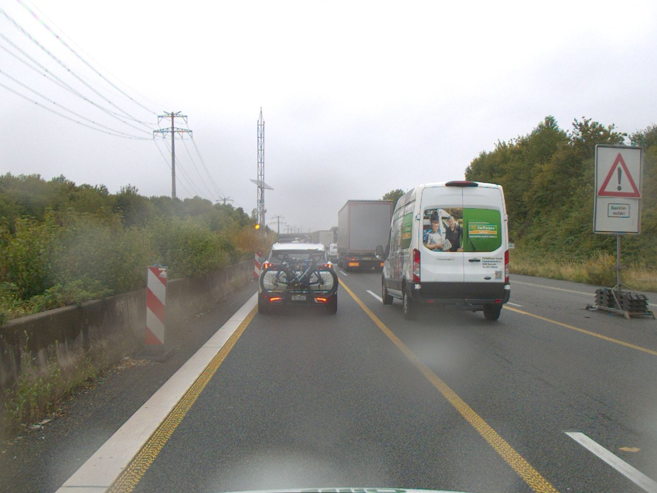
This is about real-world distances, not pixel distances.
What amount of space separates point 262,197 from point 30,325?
50711 millimetres

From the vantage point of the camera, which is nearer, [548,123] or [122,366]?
[122,366]

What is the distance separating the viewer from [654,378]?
7.88m

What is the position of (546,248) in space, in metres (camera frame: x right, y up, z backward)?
(14.88, -0.11, -45.44)

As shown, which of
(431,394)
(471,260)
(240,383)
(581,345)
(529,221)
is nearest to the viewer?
(431,394)

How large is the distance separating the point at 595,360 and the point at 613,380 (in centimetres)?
141

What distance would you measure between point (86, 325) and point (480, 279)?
25.6ft

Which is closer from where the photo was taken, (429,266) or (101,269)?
(101,269)

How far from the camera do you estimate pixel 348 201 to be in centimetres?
3718

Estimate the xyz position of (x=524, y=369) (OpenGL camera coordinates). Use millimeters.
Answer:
(2480, -1485, -8458)

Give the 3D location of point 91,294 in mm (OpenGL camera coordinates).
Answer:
(-2803, -538, -7804)

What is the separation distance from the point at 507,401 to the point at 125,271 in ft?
17.6

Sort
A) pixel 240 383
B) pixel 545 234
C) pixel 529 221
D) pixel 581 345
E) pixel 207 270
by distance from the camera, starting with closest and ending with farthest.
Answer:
pixel 240 383, pixel 581 345, pixel 207 270, pixel 545 234, pixel 529 221

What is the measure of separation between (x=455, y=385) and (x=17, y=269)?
5.27 m

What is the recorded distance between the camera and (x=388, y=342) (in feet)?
34.8

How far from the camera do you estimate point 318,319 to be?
13.8m

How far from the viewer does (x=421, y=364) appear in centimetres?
869

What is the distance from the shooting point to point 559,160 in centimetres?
4937

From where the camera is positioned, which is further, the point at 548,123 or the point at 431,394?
the point at 548,123

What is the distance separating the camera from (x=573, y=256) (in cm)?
3738

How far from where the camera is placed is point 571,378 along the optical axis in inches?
309

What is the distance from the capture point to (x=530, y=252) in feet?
146

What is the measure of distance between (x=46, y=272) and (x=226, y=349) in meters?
2.85
